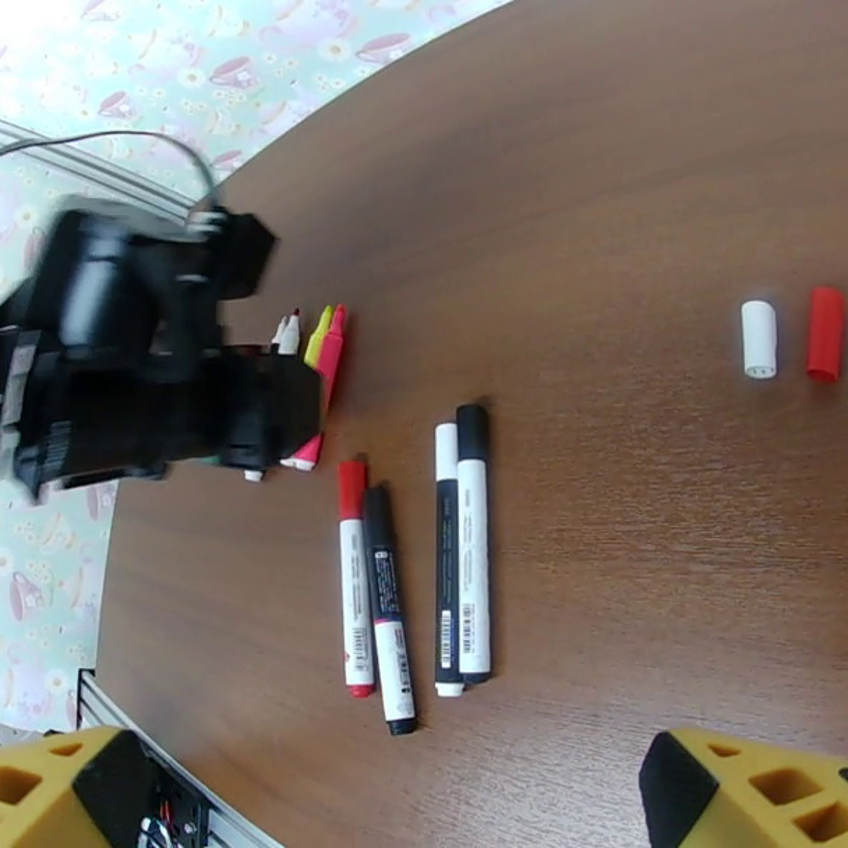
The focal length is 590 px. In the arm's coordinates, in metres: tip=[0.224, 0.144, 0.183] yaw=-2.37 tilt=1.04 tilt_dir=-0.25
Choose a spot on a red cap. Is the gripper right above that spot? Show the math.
Red cap: pixel (829, 304)
Going straight down, the gripper lands at: (692, 687)
Gap right in the image ≈ 0.094 m
Gap up in the image ≈ 0.140 m
Image right, in the arm's axes = (cos(yaw), sin(yaw)) = (cos(-2.37), sin(-2.37)) = (-0.717, -0.697)
Image up, in the arm's axes = (-sin(yaw), cos(yaw)) = (0.697, -0.717)
Move = gap right × image right + gap up × image up = 0.094 × (-0.717, -0.697) + 0.140 × (0.697, -0.717) = (0.030, -0.166) m
Goal = tip + move = (0.224, 0.144) + (0.030, -0.166) = (0.254, -0.022) m
Length of the move = √(0.030² + (-0.166)²) = 0.169 m
Lined up (within 0.02 m)? 0.169 ≥ 0.02, so no
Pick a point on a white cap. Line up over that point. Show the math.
White cap: pixel (759, 315)
Going straight down, the gripper lands at: (692, 687)
Gap right in the image ≈ 0.061 m
Gap up in the image ≈ 0.146 m
Image right, in the arm's axes = (cos(yaw), sin(yaw)) = (cos(-2.37), sin(-2.37)) = (-0.717, -0.697)
Image up, in the arm's axes = (-sin(yaw), cos(yaw)) = (0.697, -0.717)
Move = gap right × image right + gap up × image up = 0.061 × (-0.717, -0.697) + 0.146 × (0.697, -0.717) = (0.058, -0.147) m
Goal = tip + move = (0.224, 0.144) + (0.058, -0.147) = (0.282, -0.003) m
Length of the move = √(0.058² + (-0.147)²) = 0.158 m
Lined up before moving (within 0.02 m)? 0.158 ≥ 0.02, so no
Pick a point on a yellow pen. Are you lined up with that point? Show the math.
Yellow pen: pixel (325, 320)
Going straight down, the gripper lands at: (692, 687)
Gap right in the image ≈ -0.224 m
Gap up in the image ≈ 0.265 m
Image right, in the arm's axes = (cos(yaw), sin(yaw)) = (cos(-2.37), sin(-2.37)) = (-0.717, -0.697)
Image up, in the arm's axes = (-sin(yaw), cos(yaw)) = (0.697, -0.717)
Move = gap right × image right + gap up × image up = -0.224 × (-0.717, -0.697) + 0.265 × (0.697, -0.717) = (0.345, -0.034) m
Goal = tip + move = (0.224, 0.144) + (0.345, -0.034) = (0.569, 0.110) m
Length of the move = √(0.345² + (-0.034)²) = 0.347 m
Lined up (within 0.02 m)? 0.347 ≥ 0.02, so no
